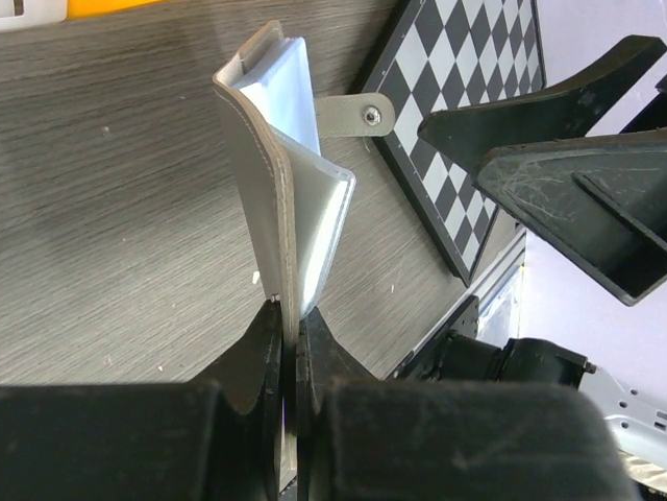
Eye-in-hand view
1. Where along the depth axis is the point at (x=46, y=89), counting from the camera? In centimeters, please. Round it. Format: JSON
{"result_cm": 17}
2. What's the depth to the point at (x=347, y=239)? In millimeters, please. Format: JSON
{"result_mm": 367}
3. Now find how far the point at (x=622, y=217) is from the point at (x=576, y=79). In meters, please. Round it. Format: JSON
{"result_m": 0.10}
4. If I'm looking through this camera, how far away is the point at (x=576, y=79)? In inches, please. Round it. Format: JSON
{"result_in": 9}
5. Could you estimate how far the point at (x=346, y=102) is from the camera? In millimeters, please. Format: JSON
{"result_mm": 226}
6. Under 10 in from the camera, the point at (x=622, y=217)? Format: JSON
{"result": true}
